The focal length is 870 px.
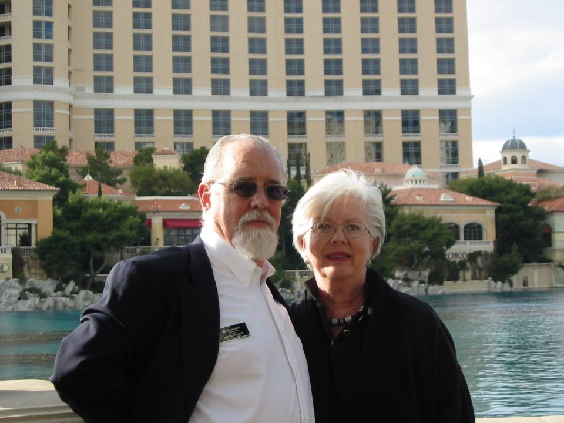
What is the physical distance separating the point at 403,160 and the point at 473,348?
1775 inches

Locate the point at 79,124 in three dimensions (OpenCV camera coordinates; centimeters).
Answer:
(-1487, -635, 6391)

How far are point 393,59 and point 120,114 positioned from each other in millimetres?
21337

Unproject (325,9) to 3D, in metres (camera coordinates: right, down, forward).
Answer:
(3.40, -15.71, 67.75)

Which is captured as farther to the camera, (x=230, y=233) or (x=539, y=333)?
(x=539, y=333)

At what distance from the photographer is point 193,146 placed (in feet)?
214

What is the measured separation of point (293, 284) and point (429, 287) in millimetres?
8453

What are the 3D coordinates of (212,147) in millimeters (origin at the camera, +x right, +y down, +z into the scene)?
(-263, -243, 3324)

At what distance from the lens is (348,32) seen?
67625mm

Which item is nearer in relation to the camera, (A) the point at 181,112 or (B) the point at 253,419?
(B) the point at 253,419

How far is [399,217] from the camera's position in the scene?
4706cm

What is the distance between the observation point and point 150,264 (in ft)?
9.25

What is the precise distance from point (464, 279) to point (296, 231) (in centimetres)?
4671

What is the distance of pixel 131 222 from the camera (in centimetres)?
4022

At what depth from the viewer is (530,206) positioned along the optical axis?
176 feet

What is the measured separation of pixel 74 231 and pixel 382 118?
33892 millimetres

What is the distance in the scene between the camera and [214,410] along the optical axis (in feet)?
9.16

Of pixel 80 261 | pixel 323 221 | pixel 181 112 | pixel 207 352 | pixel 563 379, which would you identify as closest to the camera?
pixel 207 352

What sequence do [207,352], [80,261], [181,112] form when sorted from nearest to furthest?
[207,352], [80,261], [181,112]

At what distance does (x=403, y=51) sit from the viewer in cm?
6762

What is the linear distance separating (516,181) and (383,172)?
471 inches

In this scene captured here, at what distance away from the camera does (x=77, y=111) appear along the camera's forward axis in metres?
63.6

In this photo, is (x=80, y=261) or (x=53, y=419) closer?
(x=53, y=419)
